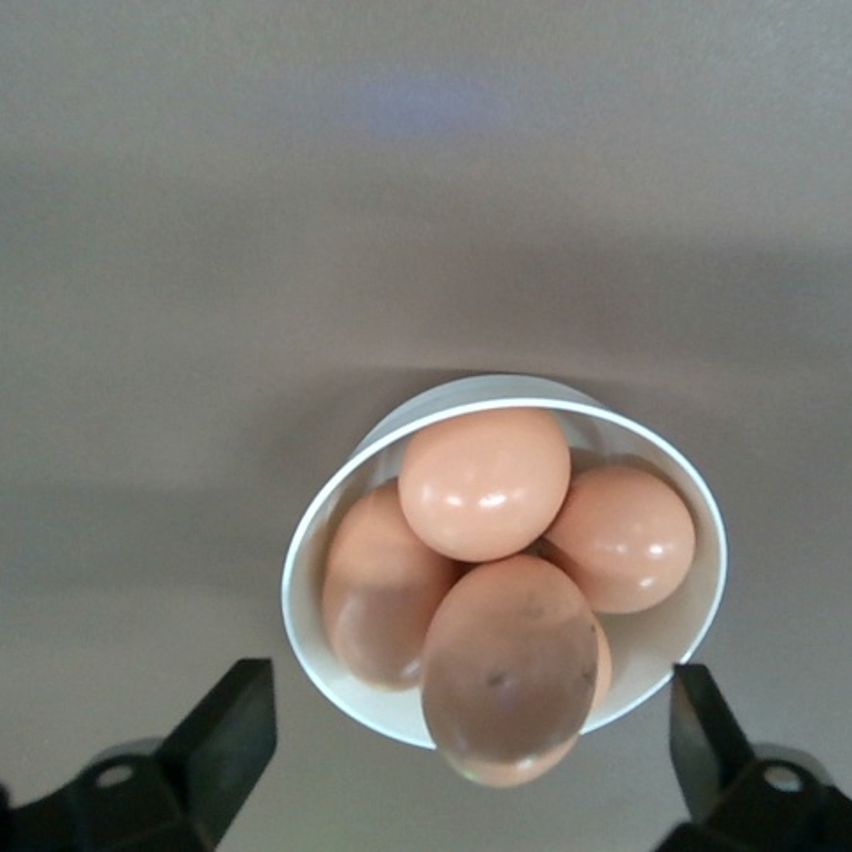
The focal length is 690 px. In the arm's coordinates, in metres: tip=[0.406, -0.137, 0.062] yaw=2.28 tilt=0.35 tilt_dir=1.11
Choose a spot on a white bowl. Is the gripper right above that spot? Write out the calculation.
White bowl: at (659, 638)
Going straight down, the gripper lands at: (479, 678)
Error right in the picture: about 0.055 m
Error up in the picture: about -0.018 m (measured parallel to the ground, though from here the point appears above the landing spot)
Picture right, in the arm's axes = (cos(yaw), sin(yaw)) = (cos(2.28), sin(2.28)) = (-0.651, 0.759)
Picture up, in the arm's axes = (-sin(yaw), cos(yaw)) = (-0.759, -0.651)
Move = error right * picture right + error up * picture up = 0.055 * (-0.651, 0.759) + (-0.018) * (-0.759, -0.651) = (-0.022, 0.053) m
Goal = tip + move = (0.406, -0.137) + (-0.022, 0.053) = (0.384, -0.084) m
Distance to move = sqrt((-0.022)^2 + 0.053^2) = 0.057 m
Lined up (within 0.02 m)? 0.057 >= 0.02, so no
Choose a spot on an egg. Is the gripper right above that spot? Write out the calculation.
Egg: at (487, 474)
Going straight down, the gripper lands at: (479, 678)
Error right in the picture: about 0.006 m
Error up in the picture: about 0.047 m
Picture right, in the arm's axes = (cos(yaw), sin(yaw)) = (cos(2.28), sin(2.28)) = (-0.651, 0.759)
Picture up, in the arm's axes = (-sin(yaw), cos(yaw)) = (-0.759, -0.651)
Move = error right * picture right + error up * picture up = 0.006 * (-0.651, 0.759) + 0.047 * (-0.759, -0.651) = (-0.040, -0.026) m
Goal = tip + move = (0.406, -0.137) + (-0.040, -0.026) = (0.366, -0.163) m
Distance to move = sqrt((-0.040)^2 + (-0.026)^2) = 0.048 m
Lined up (within 0.02 m)? 0.048 >= 0.02, so no
